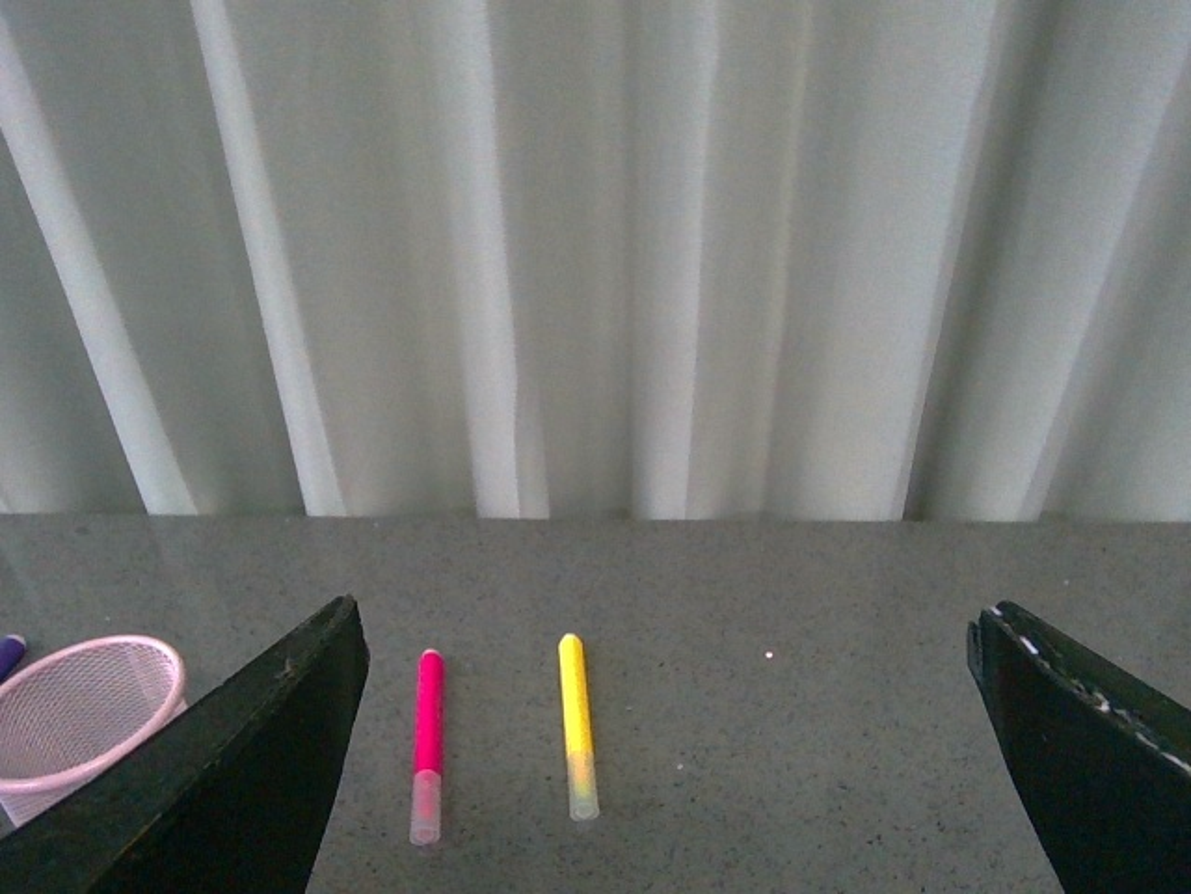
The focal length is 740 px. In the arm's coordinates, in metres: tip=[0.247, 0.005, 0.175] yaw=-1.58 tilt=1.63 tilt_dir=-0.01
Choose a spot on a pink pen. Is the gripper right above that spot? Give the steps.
Pink pen: at (432, 671)
Going straight down, the gripper lands: below the picture
Gap right in the picture ≈ -0.124 m
Gap up in the picture ≈ 0.282 m
Picture right, in the arm's axes = (cos(yaw), sin(yaw)) = (cos(-1.58), sin(-1.58)) = (-0.009, -1.000)
Picture up, in the arm's axes = (-sin(yaw), cos(yaw)) = (1.000, -0.009)
Move = gap right × picture right + gap up × picture up = -0.124 × (-0.009, -1.000) + 0.282 × (1.000, -0.009) = (0.283, 0.121) m
Target = tip + move = (0.247, 0.005) + (0.283, 0.121) = (0.530, 0.126) m
Length of the move = √(0.283² + 0.121²) = 0.308 m
Lined up (within 0.02 m)? 0.308 ≥ 0.02, so no
